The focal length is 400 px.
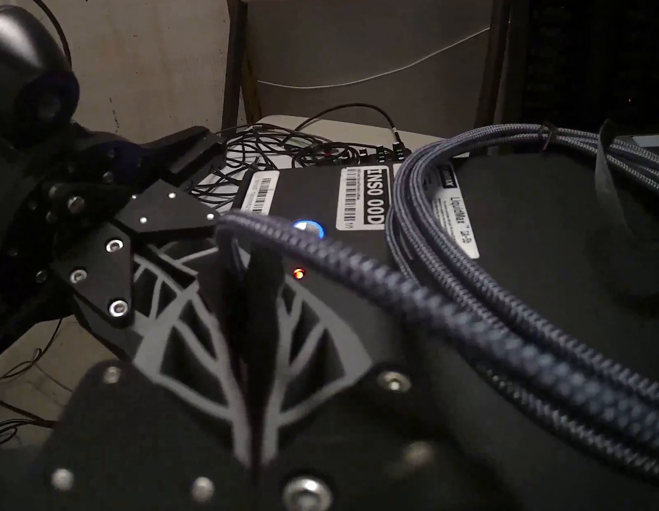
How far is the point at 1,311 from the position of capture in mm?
110

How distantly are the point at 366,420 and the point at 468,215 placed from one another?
0.446 ft

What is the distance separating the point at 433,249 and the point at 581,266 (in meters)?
0.059

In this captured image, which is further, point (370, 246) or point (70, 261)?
point (370, 246)

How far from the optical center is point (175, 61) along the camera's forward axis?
787mm

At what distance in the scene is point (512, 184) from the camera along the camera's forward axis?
0.648 feet

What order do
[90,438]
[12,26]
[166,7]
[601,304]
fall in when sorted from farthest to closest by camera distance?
[166,7] > [601,304] > [12,26] > [90,438]

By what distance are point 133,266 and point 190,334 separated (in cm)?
4.8

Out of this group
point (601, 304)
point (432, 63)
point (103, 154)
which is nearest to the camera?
point (103, 154)

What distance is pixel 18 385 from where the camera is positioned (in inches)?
34.04

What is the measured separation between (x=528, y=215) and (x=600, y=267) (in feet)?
0.123

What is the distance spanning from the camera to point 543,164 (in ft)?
0.675

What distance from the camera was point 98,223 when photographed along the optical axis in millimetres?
127

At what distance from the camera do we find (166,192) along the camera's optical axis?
0.467 feet

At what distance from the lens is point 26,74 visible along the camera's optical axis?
93mm

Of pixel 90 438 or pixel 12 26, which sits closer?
pixel 90 438

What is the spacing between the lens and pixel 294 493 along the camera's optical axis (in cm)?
5.9

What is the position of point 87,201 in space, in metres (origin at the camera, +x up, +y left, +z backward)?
(0.016, 0.080, -0.120)

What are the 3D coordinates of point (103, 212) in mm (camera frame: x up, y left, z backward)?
(13, 78, -127)

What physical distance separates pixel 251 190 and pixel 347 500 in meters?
0.181

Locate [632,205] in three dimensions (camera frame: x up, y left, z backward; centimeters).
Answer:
(1.9, -13.8, -17.9)

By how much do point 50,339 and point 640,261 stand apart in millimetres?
1200

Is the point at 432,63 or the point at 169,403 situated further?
the point at 432,63
